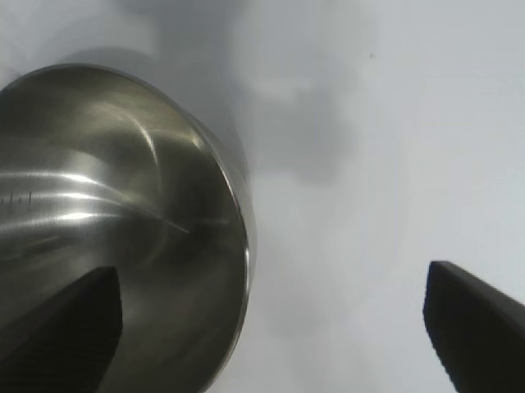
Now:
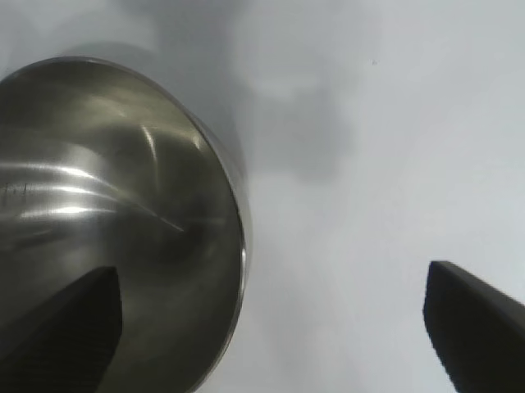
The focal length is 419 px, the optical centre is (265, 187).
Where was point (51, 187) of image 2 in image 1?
[55, 194]
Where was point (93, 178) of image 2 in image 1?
[97, 183]
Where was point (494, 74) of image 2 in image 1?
[493, 63]
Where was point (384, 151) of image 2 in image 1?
[385, 146]
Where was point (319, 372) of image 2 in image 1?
[328, 368]
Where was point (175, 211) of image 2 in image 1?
[179, 213]
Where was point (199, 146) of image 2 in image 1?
[200, 148]
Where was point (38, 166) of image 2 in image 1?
[42, 174]
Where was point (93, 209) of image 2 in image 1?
[99, 214]
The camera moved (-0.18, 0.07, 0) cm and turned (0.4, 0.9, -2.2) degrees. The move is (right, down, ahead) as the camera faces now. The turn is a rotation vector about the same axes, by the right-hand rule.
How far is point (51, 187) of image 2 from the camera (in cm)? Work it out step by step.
Match in image 1: (55, 194)
Lens distortion: small
Without the rotation = (55, 194) rotated by (-0.4, -0.9, 2.2) degrees = (47, 189)
Parallax in x = 47 - 51 = -4 px, too small to triangulate
Estimated depth ≈ 20.2 cm
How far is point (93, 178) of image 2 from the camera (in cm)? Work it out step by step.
Match in image 1: (97, 183)
Lens distortion: small
Without the rotation = (97, 183) rotated by (-0.4, -0.9, 2.2) degrees = (90, 179)
Parallax in x = 90 - 93 = -3 px, too small to triangulate
Estimated depth ≈ 21.0 cm
